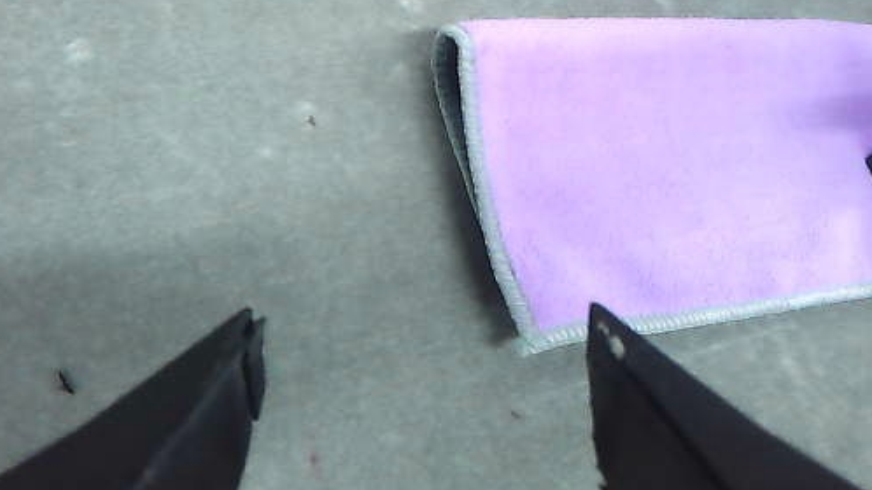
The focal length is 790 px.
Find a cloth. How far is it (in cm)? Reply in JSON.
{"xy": [666, 170], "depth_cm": 31.8}
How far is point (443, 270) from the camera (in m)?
0.282
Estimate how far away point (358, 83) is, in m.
0.303
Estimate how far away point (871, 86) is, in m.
0.377
